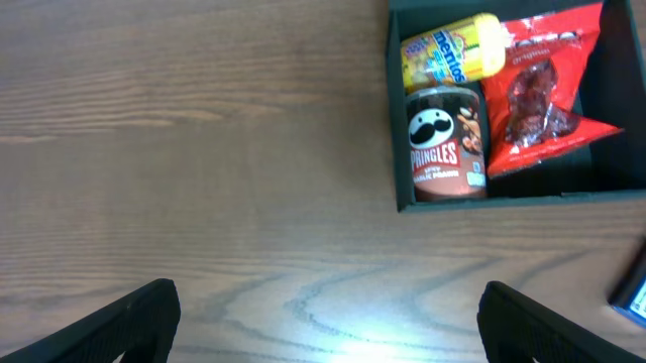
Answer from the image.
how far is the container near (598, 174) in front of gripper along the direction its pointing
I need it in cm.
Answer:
Approx. 22.1 cm.
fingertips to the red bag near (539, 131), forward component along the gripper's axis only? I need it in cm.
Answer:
About 21.4 cm, forward only.
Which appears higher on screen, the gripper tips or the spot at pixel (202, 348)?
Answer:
In the camera image, the gripper tips appear higher than the spot at pixel (202, 348).
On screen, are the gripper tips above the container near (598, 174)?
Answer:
No.
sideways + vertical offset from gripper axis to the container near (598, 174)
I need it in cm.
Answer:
Go 27.0 cm to the right and 6.3 cm down.
